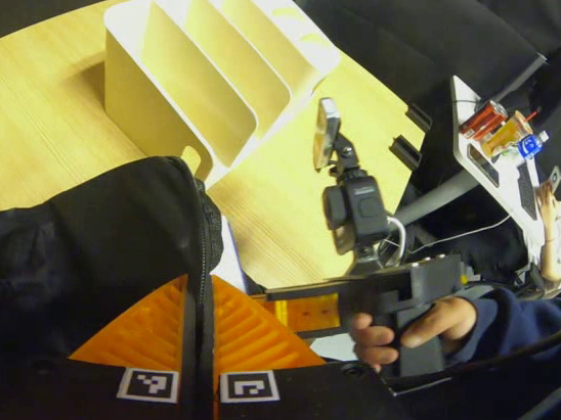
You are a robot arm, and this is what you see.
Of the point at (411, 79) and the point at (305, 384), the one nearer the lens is the point at (305, 384).
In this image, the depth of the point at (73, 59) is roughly 44.1 cm.
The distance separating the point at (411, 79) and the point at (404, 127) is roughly 50.7 cm.
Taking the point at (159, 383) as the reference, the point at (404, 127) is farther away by 72.4 cm.
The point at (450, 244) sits 134.8 cm from the camera.
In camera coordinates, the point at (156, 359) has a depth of 8.6 cm.
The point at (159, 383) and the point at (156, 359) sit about 1.7 cm from each other.
